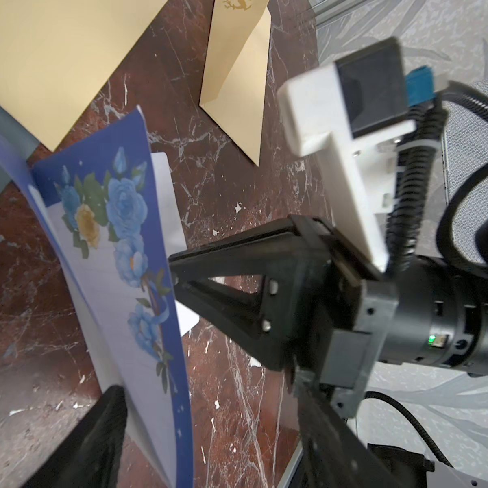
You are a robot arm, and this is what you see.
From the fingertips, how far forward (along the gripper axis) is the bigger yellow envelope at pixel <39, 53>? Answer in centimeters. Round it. Still 10 cm.
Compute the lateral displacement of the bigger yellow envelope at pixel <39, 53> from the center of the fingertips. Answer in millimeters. Maybe 87 mm to the left.
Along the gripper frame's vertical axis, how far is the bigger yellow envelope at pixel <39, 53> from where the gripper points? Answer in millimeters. The gripper should go 105 mm up.
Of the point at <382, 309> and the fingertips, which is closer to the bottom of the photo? The fingertips are closer to the bottom edge than the point at <382, 309>.
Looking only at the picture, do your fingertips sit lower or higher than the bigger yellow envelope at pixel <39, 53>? The fingertips are lower in the picture.
